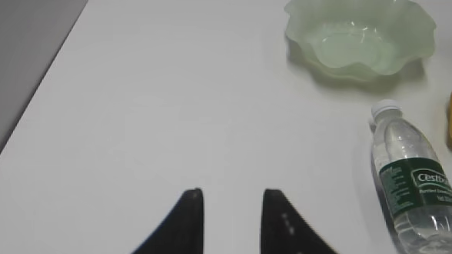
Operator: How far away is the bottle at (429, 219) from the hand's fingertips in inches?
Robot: Approx. 11.0 inches
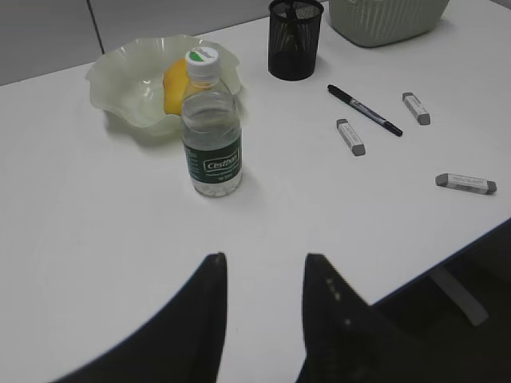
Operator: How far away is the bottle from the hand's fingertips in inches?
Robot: Approx. 11.1 inches
